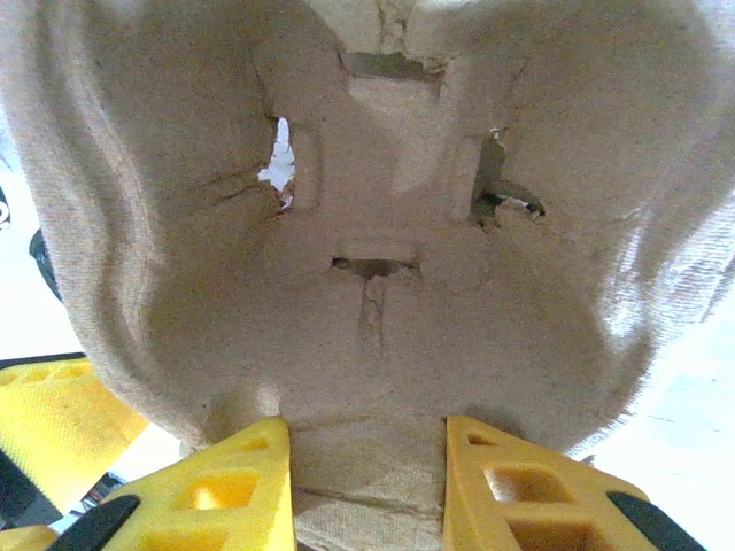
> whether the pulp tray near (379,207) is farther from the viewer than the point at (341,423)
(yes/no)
Yes.
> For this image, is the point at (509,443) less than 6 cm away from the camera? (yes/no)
No.
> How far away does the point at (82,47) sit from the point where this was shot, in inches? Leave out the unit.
2.4
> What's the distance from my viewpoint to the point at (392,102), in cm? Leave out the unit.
9.9
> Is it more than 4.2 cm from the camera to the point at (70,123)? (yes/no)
Yes.
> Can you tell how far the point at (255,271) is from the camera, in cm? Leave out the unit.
10.7
